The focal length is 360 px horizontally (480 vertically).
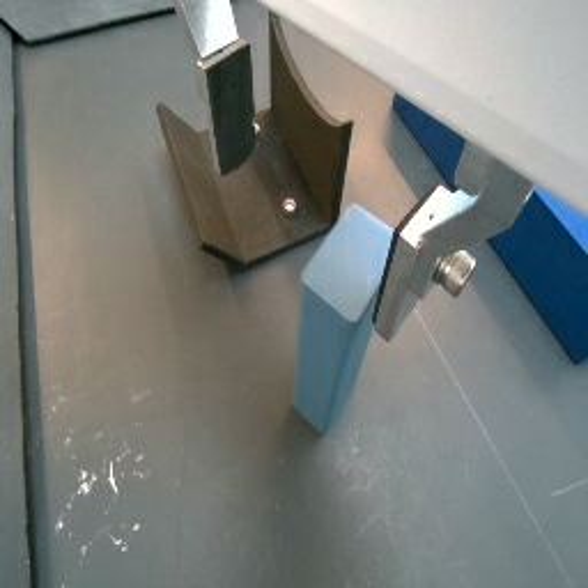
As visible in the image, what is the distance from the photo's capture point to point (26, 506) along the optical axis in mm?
189

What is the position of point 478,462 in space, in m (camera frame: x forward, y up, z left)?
(0.208, -0.074, -0.112)

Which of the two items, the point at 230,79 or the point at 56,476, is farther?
the point at 56,476

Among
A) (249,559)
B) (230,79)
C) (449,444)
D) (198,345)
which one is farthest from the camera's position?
(198,345)

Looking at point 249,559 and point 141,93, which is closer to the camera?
point 249,559

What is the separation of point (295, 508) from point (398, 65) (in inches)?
6.94

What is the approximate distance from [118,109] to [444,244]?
0.34 metres

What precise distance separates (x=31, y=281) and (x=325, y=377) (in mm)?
223

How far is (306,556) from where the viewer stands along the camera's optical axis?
7.33 inches

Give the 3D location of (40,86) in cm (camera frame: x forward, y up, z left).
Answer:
(35.3, 15.5, 24.6)

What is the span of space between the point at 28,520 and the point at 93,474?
3.4 centimetres

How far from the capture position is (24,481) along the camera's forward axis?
0.19m

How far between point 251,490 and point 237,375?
53mm

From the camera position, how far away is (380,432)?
8.46 inches

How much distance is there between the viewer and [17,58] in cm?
37.1

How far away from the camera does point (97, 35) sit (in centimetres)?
39.4

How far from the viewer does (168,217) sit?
28.3 cm

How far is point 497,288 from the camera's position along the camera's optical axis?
261 millimetres

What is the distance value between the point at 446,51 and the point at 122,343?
0.748ft

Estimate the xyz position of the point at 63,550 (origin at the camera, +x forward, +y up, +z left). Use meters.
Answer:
(0.185, -0.100, 0.117)

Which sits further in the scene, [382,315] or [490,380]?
[490,380]

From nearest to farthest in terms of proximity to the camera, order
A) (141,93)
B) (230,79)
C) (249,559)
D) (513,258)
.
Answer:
(230,79) → (249,559) → (513,258) → (141,93)

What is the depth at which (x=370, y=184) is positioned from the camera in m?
0.30
